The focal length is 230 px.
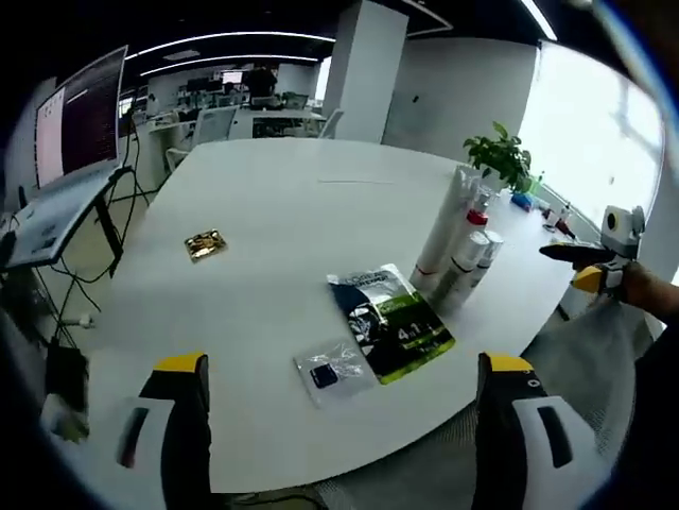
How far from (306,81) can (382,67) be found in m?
3.084

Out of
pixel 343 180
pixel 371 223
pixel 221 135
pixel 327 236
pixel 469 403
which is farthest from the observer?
pixel 221 135

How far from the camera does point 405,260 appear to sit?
37.2 centimetres

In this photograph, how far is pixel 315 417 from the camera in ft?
0.549

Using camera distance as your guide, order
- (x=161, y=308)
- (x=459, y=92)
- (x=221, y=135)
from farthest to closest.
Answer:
1. (x=459, y=92)
2. (x=221, y=135)
3. (x=161, y=308)

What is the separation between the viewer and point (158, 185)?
1.870 metres

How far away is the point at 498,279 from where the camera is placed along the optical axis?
0.377 meters

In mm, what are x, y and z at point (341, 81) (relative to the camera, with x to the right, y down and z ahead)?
(-39, -2298, 2336)

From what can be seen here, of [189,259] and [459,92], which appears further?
[459,92]

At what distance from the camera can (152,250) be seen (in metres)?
0.280

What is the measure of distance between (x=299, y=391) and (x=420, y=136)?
144.82 inches

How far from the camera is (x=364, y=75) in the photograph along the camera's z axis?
2281 millimetres

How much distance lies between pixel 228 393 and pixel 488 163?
1195 mm

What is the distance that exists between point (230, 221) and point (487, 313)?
1.562 ft

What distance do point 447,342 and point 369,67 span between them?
3.261 meters

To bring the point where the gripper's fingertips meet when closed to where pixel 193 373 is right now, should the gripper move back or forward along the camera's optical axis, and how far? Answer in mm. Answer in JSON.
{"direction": "back", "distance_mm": 53}

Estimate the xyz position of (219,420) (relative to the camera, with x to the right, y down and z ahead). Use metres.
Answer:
(-0.116, 0.153, 0.141)

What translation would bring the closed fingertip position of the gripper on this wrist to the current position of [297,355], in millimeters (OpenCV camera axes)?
(-46, 55, 91)

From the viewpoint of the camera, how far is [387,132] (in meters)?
3.653

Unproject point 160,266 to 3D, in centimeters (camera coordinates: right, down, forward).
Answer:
(-28.3, 1.8, 26.1)

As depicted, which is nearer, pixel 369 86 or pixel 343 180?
pixel 343 180

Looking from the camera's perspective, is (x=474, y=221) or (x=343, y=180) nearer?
(x=474, y=221)

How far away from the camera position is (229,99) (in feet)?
8.682

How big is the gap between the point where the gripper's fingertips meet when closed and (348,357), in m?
0.116

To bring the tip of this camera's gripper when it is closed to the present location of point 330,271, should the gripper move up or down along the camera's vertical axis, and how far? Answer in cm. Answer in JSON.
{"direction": "up", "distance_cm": 2.6}

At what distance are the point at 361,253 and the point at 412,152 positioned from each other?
114.4 centimetres

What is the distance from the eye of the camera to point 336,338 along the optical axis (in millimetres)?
240
